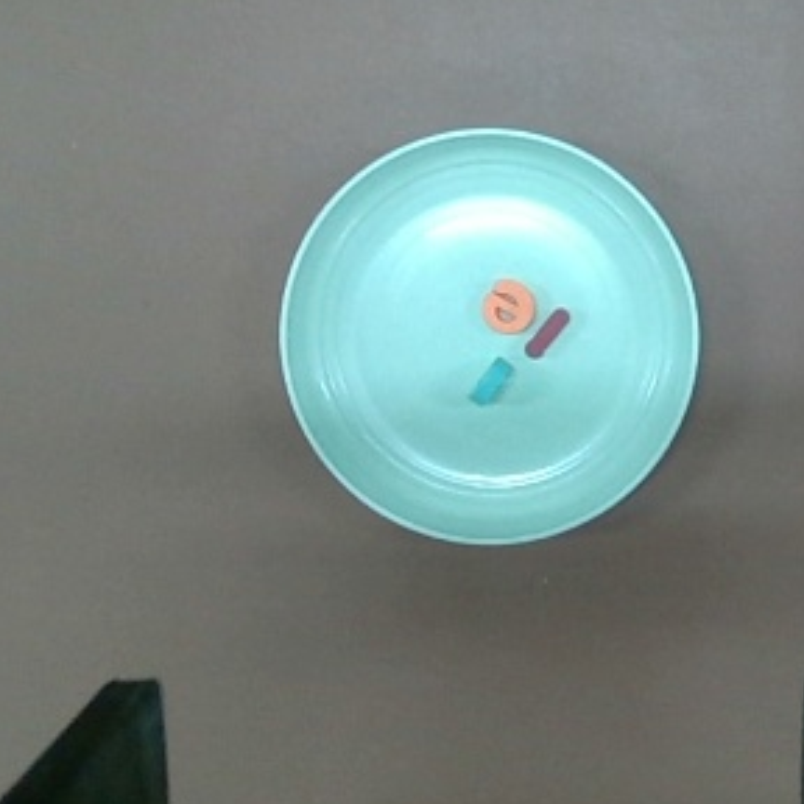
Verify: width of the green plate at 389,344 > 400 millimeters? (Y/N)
N
